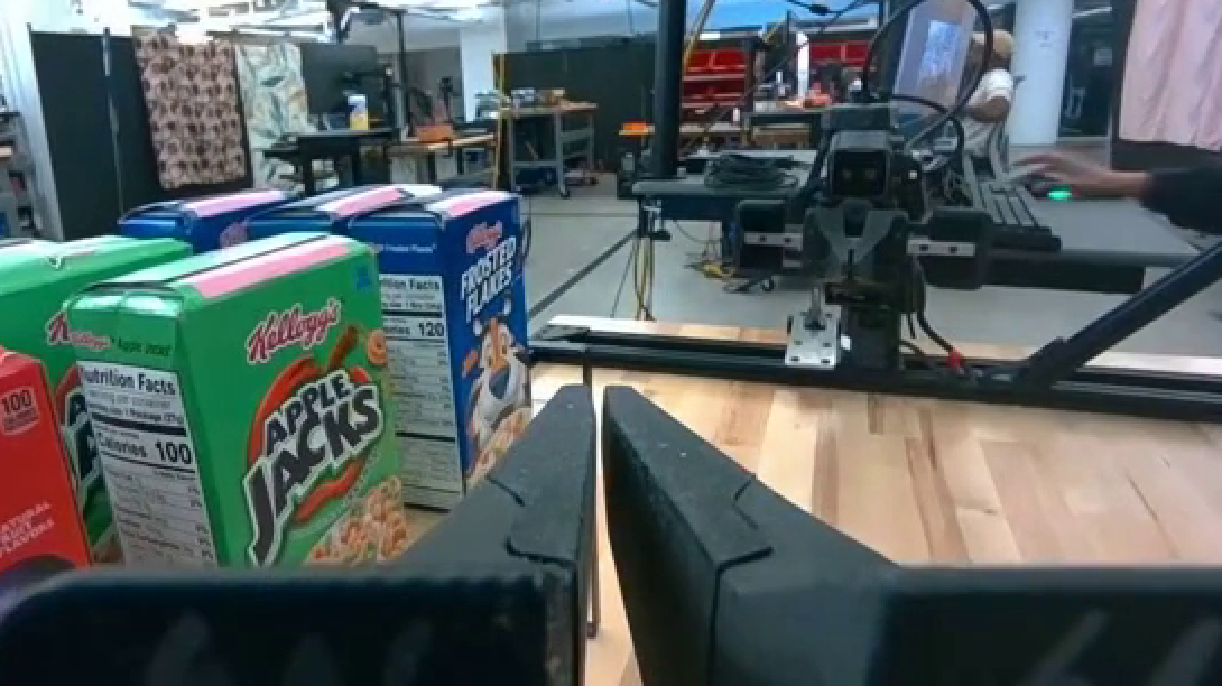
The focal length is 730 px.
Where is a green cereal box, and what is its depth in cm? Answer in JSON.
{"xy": [227, 339], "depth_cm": 18.6}
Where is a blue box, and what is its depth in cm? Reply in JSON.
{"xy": [202, 223], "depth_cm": 30.6}
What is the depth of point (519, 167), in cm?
616.3
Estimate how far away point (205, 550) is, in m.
0.190
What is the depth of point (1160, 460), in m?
0.574
